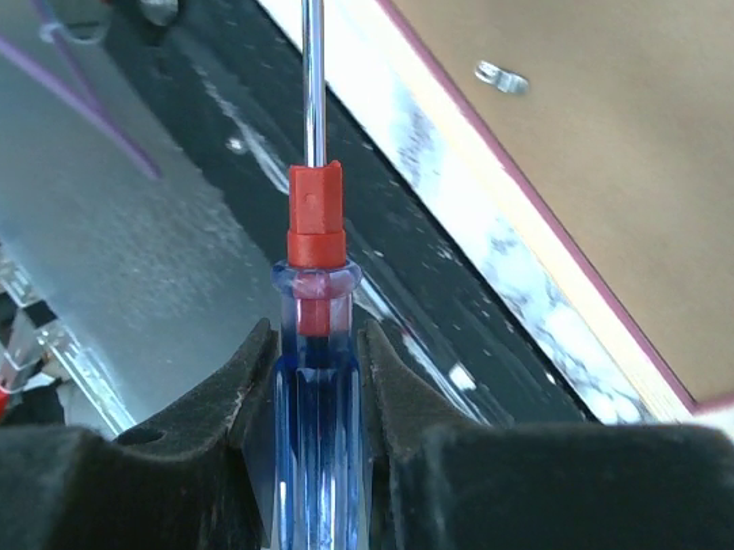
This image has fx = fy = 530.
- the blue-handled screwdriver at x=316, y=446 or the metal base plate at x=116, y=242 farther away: metal base plate
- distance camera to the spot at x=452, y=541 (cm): 3
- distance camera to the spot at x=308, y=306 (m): 0.12
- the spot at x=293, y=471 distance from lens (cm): 11
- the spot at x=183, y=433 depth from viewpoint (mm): 70
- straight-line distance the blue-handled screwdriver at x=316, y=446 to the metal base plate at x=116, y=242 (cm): 44
